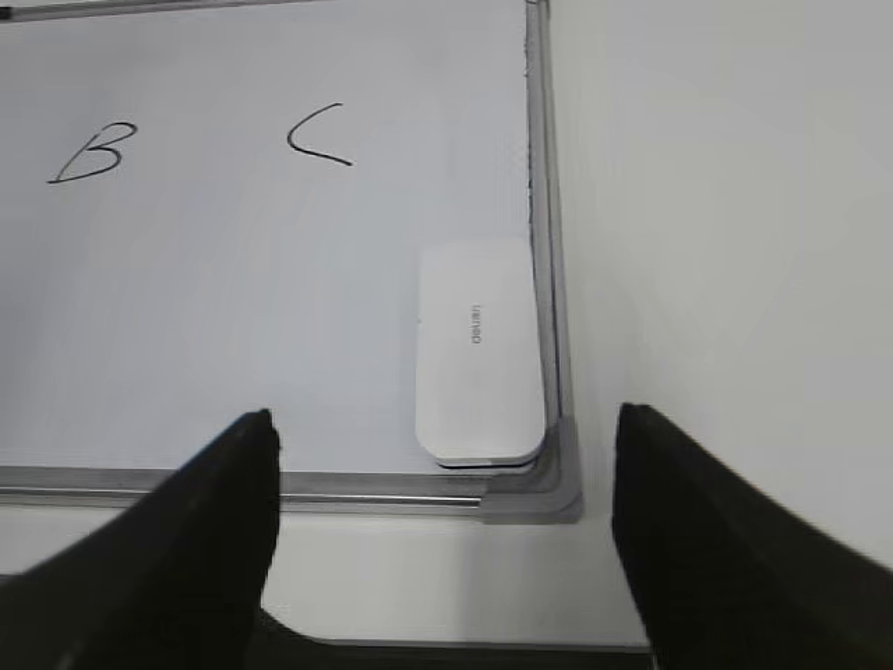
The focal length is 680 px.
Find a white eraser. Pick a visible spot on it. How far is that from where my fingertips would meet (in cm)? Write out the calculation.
Where the fingertips would meet: at (443, 453), depth ≈ 12.1 cm
White eraser: at (479, 370), depth ≈ 34.5 cm
Forward = object depth - fingertip depth = 34.5 - 12.1 = 22.4 cm
Right of the fingertips ≈ 1.6 cm
Down from the fingertips ≈ 0.5 cm
Distance = sqrt(forward^2 + right^2 + down^2) = sqrt(22.4^2 + 1.6^2 + 0.5^2) = 22.5 cm
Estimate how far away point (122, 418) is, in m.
0.373
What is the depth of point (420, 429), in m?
0.328
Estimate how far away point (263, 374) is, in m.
0.379
